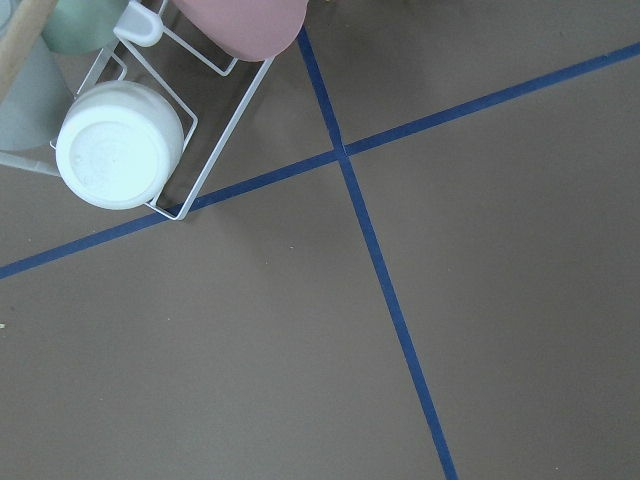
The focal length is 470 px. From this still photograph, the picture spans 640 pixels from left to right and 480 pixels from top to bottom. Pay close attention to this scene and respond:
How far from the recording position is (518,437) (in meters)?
0.403

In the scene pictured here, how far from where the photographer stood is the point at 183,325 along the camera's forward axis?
415mm

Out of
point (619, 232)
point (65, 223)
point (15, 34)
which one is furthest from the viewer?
point (65, 223)

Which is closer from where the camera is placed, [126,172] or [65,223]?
[126,172]

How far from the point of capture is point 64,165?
24.6cm

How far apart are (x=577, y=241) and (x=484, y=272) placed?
8.2cm

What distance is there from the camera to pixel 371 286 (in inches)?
15.94

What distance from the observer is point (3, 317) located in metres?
0.424

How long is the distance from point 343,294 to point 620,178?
25.3 centimetres

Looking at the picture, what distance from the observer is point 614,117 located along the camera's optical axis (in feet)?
1.273

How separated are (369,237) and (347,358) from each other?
0.108m

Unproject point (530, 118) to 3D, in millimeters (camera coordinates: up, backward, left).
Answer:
(105, -392, -177)

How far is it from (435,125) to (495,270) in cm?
13.4

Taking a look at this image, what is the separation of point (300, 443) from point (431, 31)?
0.375 metres

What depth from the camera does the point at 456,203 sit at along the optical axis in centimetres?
39.8

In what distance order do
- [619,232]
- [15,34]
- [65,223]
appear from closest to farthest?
[15,34] < [619,232] < [65,223]

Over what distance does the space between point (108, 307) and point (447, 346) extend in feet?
0.993

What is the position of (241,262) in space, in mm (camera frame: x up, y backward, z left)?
(-17, -410, 70)

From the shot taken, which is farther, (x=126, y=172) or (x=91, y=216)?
(x=91, y=216)

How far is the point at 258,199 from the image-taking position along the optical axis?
407 millimetres

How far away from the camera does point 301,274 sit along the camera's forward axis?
0.408m

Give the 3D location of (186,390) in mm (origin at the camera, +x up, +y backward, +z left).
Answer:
(-132, -417, 120)
